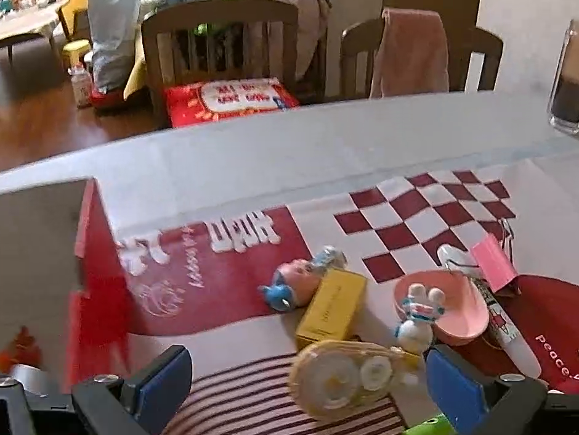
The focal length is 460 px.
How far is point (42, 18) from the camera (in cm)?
253.3
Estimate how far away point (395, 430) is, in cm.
27.3
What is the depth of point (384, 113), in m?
0.620
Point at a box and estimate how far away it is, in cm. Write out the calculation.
Position in the image: (333, 308)
Edges: (310, 303), (352, 324)
Size in the image = √((352 − 310)² + (324 − 303)²) = 47 px
Physical size ≈ 3.2 cm
Depth = focal length × physical size / size in the image = 460 × 3.2 / 47 = 31.3 cm
